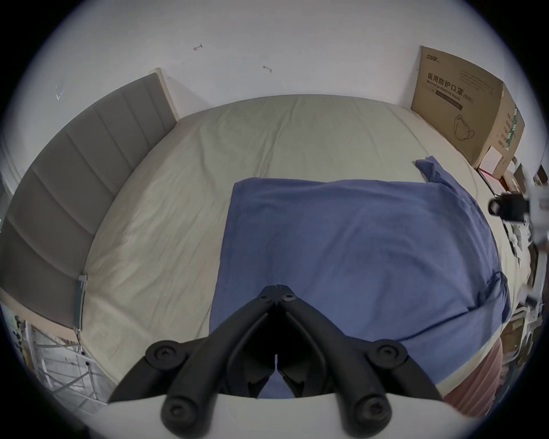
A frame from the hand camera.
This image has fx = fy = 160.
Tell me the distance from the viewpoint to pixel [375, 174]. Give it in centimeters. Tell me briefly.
From the viewpoint of this photo, pixel [375, 174] is 30.2 cm away.
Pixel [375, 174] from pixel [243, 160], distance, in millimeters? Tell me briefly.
The segment joining pixel [375, 174] and pixel [243, 160] has a length of 303 mm.
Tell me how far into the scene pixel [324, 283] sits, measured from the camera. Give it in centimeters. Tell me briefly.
Along the camera's viewing axis, pixel [324, 283] is 19.4 cm out.
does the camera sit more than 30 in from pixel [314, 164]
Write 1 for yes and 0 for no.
0
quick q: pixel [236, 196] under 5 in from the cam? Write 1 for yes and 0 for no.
0
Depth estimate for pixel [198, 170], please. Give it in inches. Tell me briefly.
Pixel [198, 170] lies at roughly 14.6 in from the camera.
